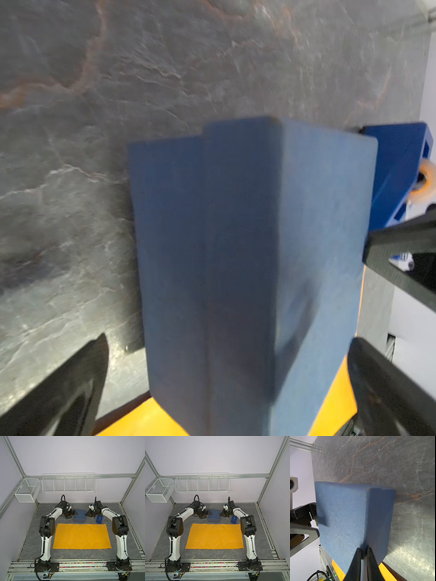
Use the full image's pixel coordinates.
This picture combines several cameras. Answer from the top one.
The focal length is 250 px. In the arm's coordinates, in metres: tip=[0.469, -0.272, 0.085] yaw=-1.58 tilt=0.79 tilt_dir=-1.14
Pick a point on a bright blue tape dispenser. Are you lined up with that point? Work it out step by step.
Bright blue tape dispenser: pixel (397, 170)
Spot straight below the gripper: (219, 356)
Error right in the image ~ 0.278 m
Error up in the image ~ 0.069 m
Image right, in the arm's axes = (cos(yaw), sin(yaw)) = (cos(-1.58), sin(-1.58)) = (-0.009, -1.000)
Image up, in the arm's axes = (-sin(yaw), cos(yaw)) = (1.000, -0.009)
Move = error right * image right + error up * image up = 0.278 * (-0.009, -1.000) + 0.069 * (1.000, -0.009) = (0.066, -0.279) m
Goal = tip + move = (0.469, -0.272) + (0.066, -0.279) = (0.535, -0.551) m
Distance to move = sqrt(0.066**2 + (-0.279)**2) = 0.287 m
Lined up (within 0.02 m)? 0.287 >= 0.02, so no
